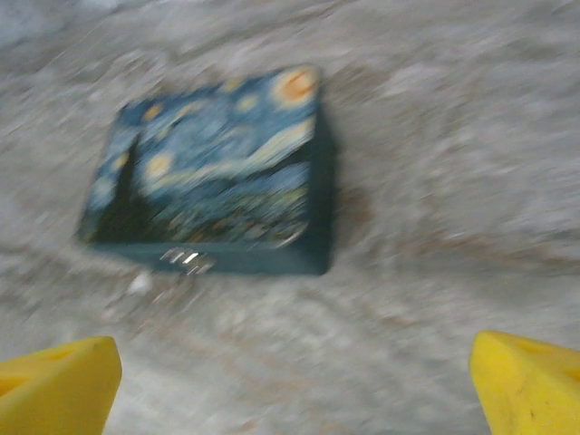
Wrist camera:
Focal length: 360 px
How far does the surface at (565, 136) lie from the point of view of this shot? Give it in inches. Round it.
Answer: 9 inches.
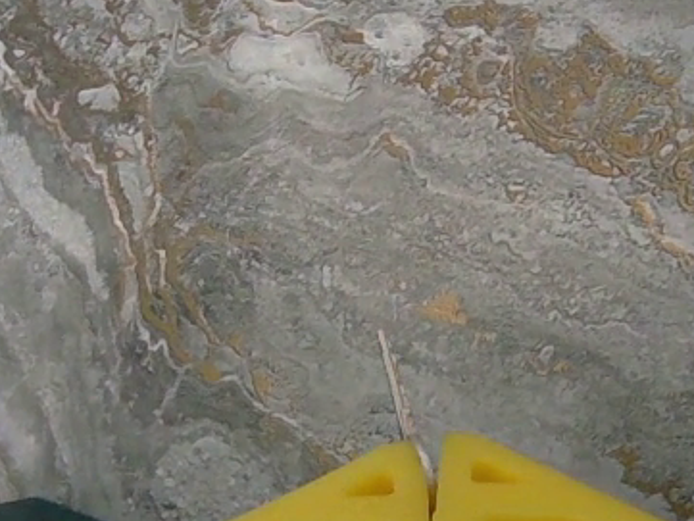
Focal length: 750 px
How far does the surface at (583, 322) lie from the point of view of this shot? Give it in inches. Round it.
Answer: 6 inches.
